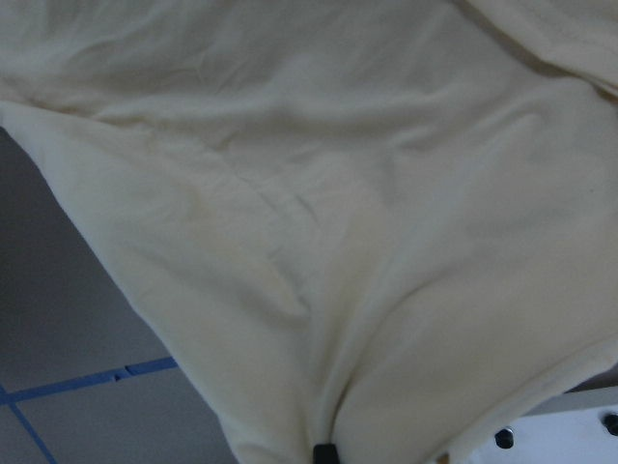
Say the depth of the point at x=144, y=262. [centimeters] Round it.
Depth: 25 centimeters.
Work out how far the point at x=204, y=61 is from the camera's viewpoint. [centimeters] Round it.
Approximately 25 centimeters.
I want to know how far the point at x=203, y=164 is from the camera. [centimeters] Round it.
26 centimeters.
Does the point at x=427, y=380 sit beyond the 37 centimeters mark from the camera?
no
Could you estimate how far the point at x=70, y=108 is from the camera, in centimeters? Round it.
Maybe 27 centimeters.
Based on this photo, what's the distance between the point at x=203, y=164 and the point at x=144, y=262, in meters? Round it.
approx 0.06 meters
